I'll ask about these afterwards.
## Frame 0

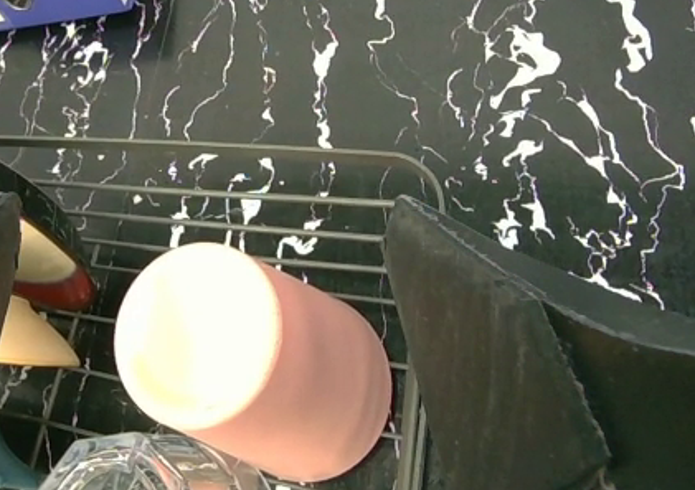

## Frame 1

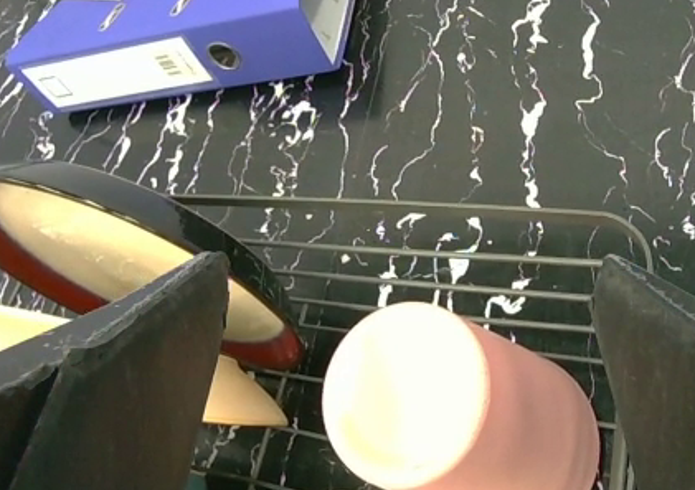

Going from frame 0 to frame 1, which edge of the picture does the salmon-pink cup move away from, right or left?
left
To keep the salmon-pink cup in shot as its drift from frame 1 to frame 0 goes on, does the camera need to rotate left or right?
left
